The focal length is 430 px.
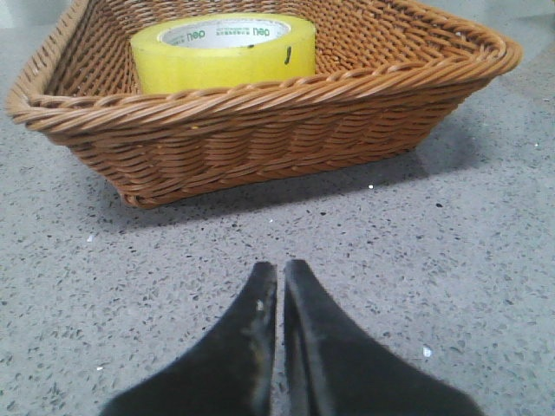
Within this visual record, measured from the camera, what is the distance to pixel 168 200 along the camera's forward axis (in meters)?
0.22

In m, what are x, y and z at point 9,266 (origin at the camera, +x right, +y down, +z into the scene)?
(-0.118, 0.033, 0.190)

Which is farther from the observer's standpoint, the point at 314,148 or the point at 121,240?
the point at 314,148

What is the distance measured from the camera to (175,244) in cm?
19.9

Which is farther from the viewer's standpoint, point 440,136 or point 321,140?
point 440,136

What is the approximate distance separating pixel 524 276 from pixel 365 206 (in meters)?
0.07

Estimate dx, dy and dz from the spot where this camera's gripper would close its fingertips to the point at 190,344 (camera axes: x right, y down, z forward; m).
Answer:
(-0.031, 0.022, 0.039)

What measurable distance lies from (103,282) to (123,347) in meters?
0.04

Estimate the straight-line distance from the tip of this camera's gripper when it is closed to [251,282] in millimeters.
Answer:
23

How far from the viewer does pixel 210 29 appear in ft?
0.97

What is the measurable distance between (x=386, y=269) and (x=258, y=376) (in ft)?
0.43

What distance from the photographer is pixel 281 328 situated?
10.7cm

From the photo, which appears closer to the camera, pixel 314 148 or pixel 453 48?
pixel 314 148

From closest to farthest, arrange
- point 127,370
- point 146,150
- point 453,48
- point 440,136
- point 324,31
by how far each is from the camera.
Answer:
point 127,370 < point 146,150 < point 453,48 < point 440,136 < point 324,31

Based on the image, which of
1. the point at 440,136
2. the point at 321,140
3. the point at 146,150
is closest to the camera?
the point at 146,150

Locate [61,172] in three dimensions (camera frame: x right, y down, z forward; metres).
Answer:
(-0.128, -0.011, 0.253)

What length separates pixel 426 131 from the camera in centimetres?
24.1

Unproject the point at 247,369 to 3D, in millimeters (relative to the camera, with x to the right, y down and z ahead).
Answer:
(-4, 26, 62)

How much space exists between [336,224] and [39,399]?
0.14 meters

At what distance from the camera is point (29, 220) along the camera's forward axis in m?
0.22

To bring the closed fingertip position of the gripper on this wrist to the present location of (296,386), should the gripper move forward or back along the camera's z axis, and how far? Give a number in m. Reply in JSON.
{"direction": "back", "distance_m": 0.031}

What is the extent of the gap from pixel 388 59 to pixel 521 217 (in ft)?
0.47

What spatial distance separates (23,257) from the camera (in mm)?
194

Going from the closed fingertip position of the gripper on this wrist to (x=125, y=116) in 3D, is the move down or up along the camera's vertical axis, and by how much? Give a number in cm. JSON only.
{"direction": "up", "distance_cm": 6.1}

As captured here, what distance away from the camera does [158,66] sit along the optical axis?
0.757 feet

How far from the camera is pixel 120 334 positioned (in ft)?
0.52

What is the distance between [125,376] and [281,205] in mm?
108
